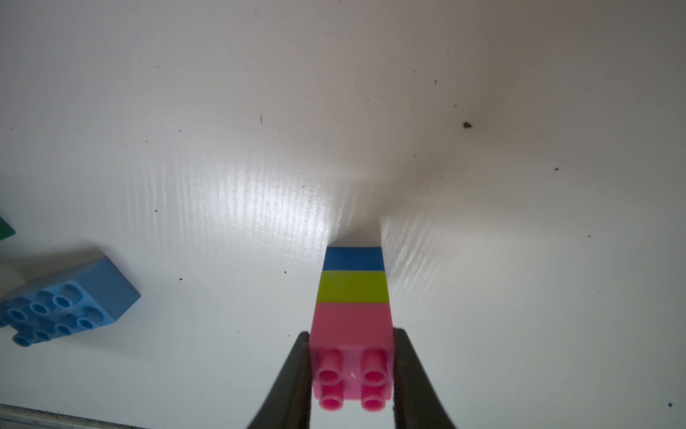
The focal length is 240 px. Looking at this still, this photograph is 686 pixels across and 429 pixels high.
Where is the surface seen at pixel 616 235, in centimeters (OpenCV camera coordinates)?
(15.0, 1.2, 13.3)

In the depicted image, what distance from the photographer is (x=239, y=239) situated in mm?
133

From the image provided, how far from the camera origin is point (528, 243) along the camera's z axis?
0.443ft

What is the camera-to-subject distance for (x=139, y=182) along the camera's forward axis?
118 mm

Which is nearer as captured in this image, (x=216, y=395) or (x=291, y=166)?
(x=291, y=166)

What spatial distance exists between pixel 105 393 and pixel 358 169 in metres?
0.26

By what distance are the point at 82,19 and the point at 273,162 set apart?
3.29 inches

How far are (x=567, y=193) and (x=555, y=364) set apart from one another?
5.29 inches

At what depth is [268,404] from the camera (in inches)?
2.52

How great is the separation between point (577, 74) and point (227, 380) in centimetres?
27.2

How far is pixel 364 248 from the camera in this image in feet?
0.43

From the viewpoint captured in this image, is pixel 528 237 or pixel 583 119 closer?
pixel 583 119

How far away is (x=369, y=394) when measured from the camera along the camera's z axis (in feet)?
0.27

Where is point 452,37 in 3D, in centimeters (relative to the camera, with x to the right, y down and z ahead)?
(4.2, -6.4, 9.6)

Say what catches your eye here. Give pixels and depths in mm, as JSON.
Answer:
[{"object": "narrow blue-lime-pink plastic brick stem", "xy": [353, 290], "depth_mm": 104}]

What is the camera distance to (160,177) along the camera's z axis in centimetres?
11.7

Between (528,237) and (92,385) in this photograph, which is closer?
(528,237)

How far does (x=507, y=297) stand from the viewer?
0.496 ft
